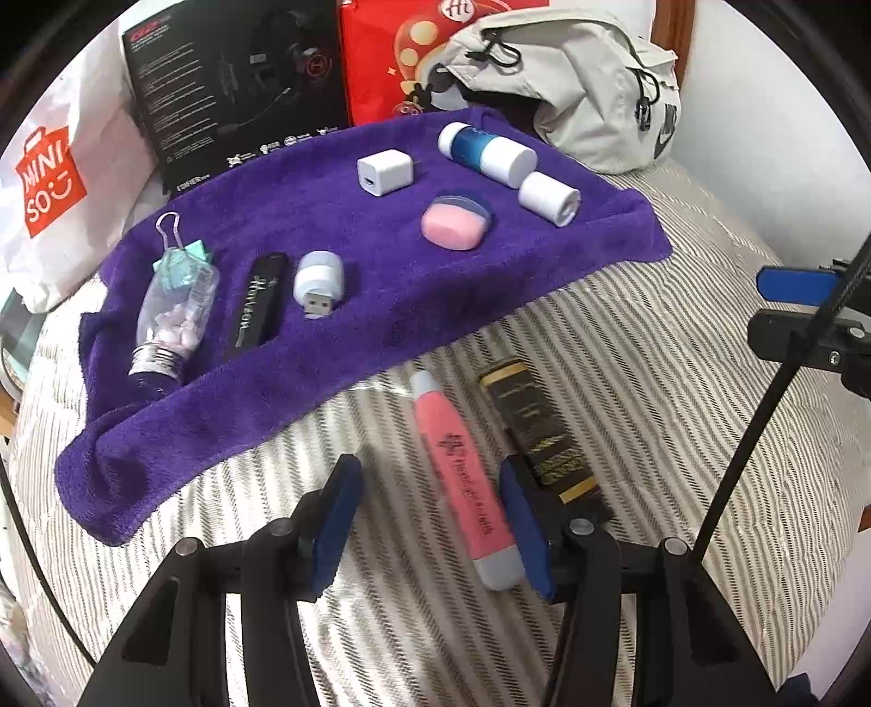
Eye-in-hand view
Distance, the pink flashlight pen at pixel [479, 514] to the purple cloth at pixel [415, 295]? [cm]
~8.2 cm

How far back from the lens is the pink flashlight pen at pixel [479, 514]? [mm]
I'd say 110 mm.

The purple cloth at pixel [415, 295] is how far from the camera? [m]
Approximately 0.121 m.

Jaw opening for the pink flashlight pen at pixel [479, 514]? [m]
The pink flashlight pen at pixel [479, 514]: about 0.016 m.

